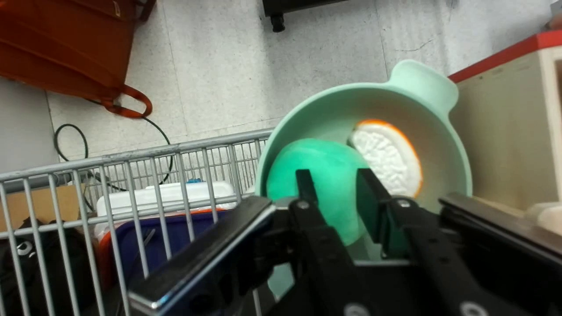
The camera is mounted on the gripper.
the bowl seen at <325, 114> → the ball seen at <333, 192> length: 7 centimeters
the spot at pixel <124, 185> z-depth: 95 centimeters
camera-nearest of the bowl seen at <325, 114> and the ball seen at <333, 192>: the ball
